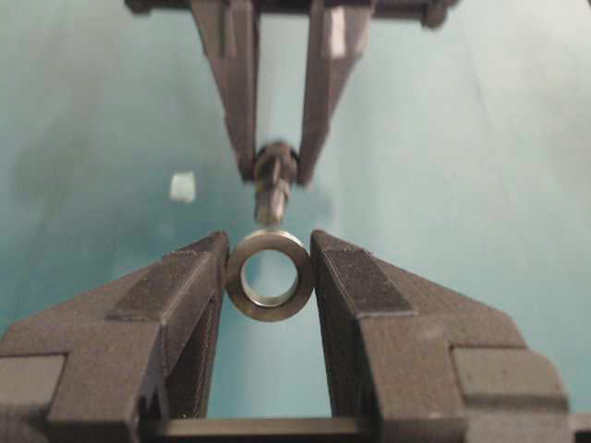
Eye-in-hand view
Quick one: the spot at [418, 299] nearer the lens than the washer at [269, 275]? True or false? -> true
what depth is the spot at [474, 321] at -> 8.3 centimeters
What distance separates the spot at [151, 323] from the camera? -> 8.4 centimeters
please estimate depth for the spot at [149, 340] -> 8.0 centimeters
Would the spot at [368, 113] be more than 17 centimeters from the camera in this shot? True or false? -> true
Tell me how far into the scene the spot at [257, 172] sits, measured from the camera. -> 20.4 centimeters
